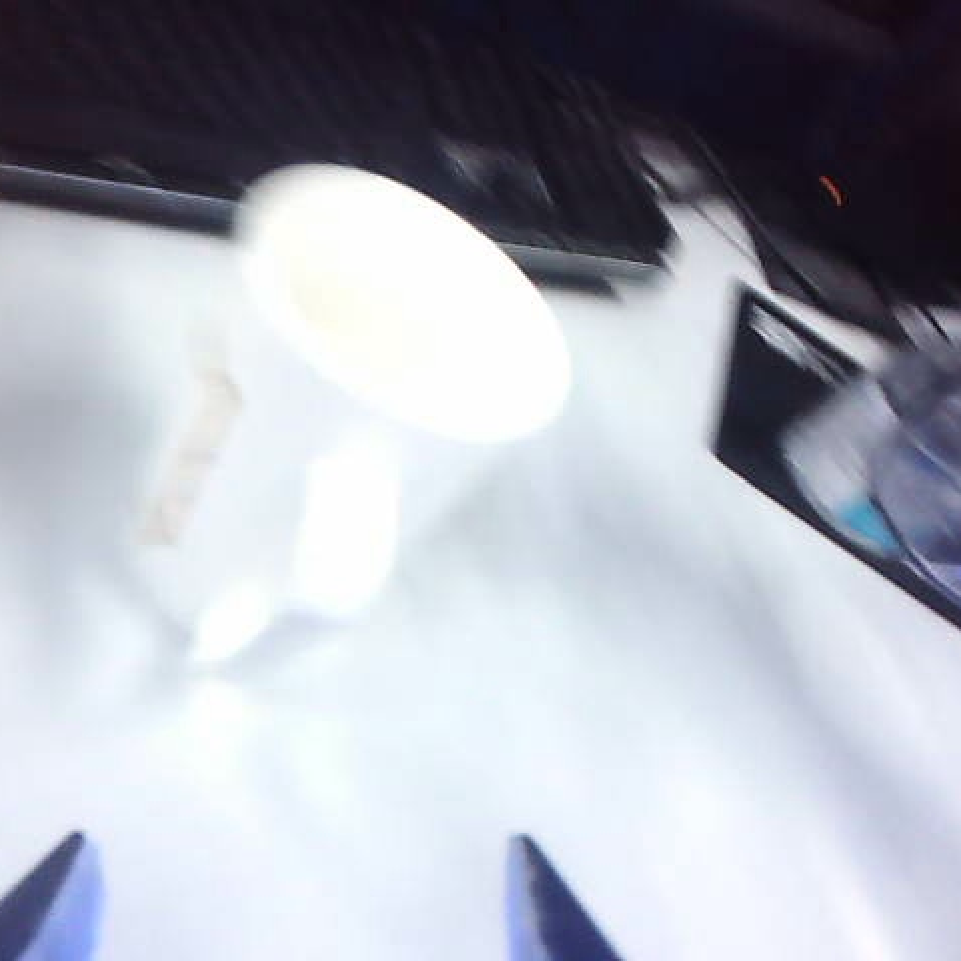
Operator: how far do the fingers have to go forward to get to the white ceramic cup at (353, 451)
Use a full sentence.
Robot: The gripper's remaining advance to be level with the white ceramic cup at (353, 451) is 108mm.
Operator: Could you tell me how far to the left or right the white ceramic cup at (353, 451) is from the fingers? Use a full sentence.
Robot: Centering the tool tip on the white ceramic cup at (353, 451) calls for a sideways translation of 1mm right.
